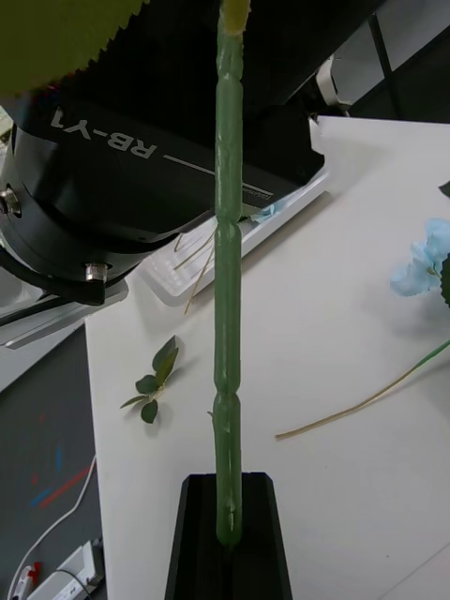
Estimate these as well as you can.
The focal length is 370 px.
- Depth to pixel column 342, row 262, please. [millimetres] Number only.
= 498
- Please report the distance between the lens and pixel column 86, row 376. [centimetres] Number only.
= 216
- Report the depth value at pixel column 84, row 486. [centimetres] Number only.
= 157
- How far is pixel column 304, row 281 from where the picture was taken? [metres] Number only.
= 0.51
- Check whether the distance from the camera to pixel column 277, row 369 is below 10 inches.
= no
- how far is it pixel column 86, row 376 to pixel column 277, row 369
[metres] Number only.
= 1.95
